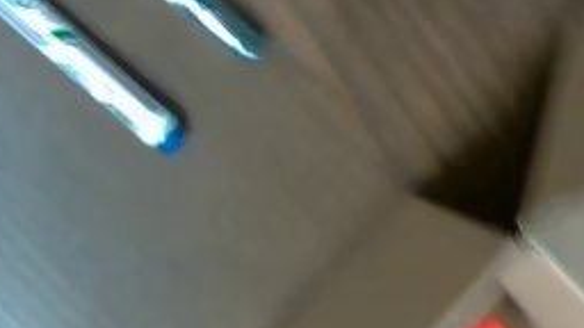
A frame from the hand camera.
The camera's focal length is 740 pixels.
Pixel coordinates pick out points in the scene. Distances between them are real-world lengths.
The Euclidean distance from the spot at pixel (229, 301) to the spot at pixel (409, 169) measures 10.1 cm.
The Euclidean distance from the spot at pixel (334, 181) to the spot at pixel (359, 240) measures 3.0 cm.
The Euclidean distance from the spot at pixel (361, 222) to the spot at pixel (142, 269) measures 10.1 cm.
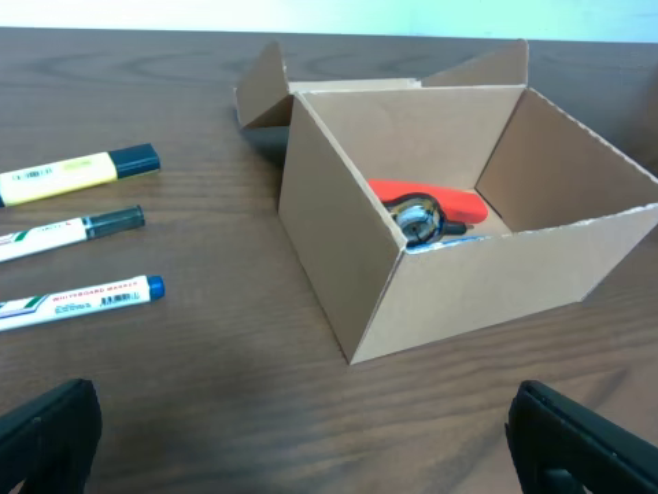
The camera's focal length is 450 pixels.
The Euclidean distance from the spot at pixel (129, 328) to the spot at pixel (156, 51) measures 36.8 cm.
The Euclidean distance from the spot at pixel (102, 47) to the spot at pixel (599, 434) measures 55.2 cm.
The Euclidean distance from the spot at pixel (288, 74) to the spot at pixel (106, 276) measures 33.4 cm.
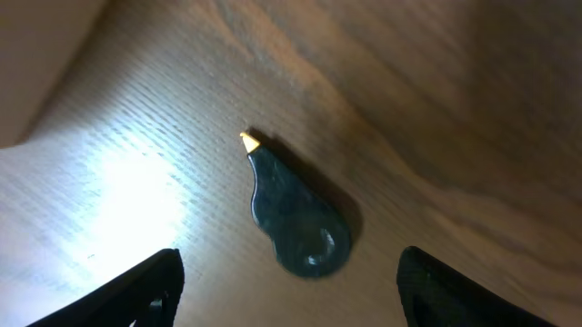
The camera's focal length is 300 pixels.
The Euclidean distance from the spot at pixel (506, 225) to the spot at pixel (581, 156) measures 5.9 cm.
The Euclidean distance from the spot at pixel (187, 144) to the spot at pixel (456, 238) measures 17.9 cm.
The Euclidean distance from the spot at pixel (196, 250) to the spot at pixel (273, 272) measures 5.2 cm.
